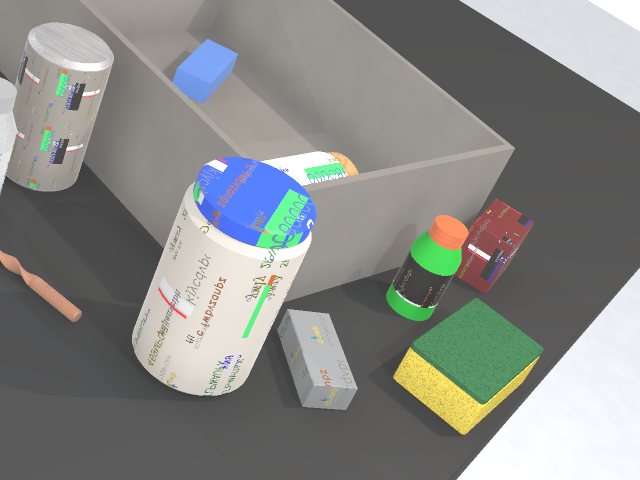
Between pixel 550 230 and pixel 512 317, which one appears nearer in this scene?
pixel 512 317

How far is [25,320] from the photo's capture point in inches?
30.01

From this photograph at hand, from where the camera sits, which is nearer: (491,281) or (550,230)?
(491,281)

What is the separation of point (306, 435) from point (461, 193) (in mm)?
305

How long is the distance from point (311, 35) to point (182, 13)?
15.3 cm

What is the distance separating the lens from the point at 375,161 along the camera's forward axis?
1.103 m

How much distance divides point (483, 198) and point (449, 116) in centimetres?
8.3

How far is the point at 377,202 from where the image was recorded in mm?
885

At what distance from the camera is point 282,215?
0.705m

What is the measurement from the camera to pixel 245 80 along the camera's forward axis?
1164 mm

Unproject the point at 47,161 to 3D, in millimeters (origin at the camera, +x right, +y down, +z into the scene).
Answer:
(-214, -62, 863)

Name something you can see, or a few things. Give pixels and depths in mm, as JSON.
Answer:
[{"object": "sponge", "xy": [467, 364], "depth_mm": 846}, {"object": "box", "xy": [316, 360], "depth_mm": 807}]

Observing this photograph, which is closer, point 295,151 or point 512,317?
point 512,317

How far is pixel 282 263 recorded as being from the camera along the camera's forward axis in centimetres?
70.4

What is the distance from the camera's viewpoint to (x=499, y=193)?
118.6 cm

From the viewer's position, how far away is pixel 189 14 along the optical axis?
1.193 m

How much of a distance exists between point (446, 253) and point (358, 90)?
26.3 cm

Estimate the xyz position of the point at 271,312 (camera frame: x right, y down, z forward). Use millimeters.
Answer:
(-33, 49, 738)
